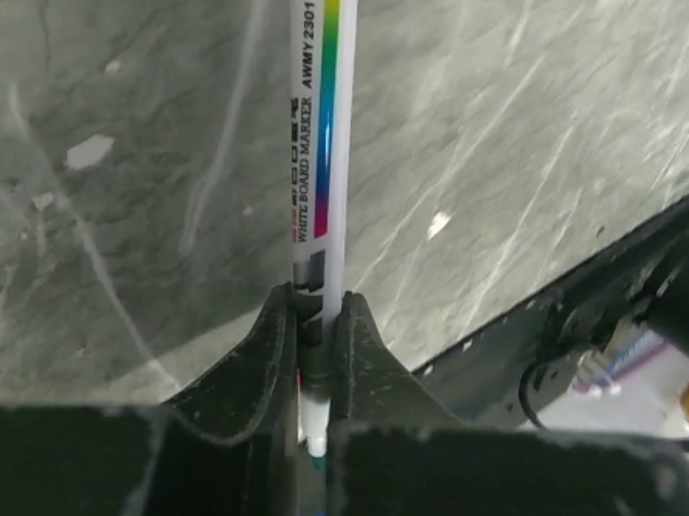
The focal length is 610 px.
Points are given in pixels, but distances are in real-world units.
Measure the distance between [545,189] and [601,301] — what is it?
0.105 meters

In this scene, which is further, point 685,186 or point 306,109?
point 685,186

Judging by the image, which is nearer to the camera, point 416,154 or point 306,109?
point 306,109

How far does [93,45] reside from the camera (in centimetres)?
9.2

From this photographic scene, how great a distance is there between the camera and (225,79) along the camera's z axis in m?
0.109

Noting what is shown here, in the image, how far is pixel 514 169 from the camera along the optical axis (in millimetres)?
190

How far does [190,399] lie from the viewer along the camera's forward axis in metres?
0.081

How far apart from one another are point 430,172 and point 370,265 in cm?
3.1

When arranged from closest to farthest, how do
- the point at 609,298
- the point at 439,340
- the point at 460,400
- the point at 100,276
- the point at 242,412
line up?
the point at 242,412, the point at 100,276, the point at 439,340, the point at 460,400, the point at 609,298

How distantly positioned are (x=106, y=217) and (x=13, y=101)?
0.028 m

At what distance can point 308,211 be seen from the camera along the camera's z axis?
11.1 cm

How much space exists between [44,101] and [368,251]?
9.5cm

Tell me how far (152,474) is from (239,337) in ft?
0.398

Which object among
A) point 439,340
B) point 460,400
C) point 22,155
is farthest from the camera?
point 460,400

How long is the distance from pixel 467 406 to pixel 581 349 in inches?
2.87

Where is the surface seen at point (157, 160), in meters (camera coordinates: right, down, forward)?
(-0.034, -0.018, 0.111)

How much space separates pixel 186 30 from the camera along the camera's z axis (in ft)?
0.325

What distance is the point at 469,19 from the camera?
0.137 metres

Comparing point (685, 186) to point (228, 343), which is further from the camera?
point (685, 186)

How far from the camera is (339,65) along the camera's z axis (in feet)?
0.315

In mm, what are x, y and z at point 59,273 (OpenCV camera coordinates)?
(-53, 3, 113)

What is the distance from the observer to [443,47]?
0.452ft

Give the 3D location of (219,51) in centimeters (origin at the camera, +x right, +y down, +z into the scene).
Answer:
(-2.2, -3.6, 10.5)
